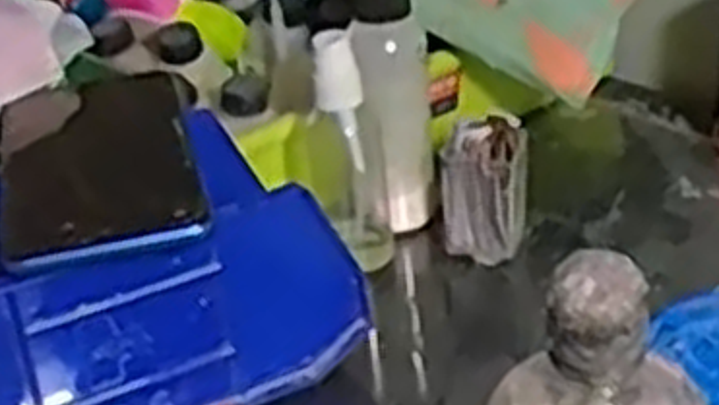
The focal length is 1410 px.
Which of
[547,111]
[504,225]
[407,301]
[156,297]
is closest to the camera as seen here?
[156,297]

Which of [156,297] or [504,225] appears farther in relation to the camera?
[504,225]

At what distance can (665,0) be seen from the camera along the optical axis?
77.6 centimetres

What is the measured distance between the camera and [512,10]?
26.57 inches

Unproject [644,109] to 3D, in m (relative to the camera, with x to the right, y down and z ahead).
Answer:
(0.154, -0.050, 0.764)

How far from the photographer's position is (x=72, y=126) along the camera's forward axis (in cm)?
65.2

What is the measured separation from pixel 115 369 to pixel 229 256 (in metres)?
0.059

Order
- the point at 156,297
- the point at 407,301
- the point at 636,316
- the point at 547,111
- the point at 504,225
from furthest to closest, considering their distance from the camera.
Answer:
1. the point at 547,111
2. the point at 407,301
3. the point at 504,225
4. the point at 156,297
5. the point at 636,316

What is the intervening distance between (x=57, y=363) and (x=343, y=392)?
11.9 centimetres

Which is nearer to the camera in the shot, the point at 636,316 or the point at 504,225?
the point at 636,316

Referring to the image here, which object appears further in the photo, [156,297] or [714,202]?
[714,202]

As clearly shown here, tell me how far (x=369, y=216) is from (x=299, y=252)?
0.104 metres

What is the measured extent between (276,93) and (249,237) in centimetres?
17.6

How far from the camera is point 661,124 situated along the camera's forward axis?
741mm

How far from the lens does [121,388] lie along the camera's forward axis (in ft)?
1.725

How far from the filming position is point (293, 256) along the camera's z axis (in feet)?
1.764

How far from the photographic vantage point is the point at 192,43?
2.260 ft

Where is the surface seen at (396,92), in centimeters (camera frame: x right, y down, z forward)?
(1.6, -4.9, 63.6)

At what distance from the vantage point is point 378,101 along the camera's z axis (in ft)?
2.077

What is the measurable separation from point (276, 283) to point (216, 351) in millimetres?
35

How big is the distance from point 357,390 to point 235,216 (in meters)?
0.102

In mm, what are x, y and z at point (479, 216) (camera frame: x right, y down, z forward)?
(53, 6, 626)

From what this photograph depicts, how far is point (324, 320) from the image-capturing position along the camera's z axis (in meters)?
0.553
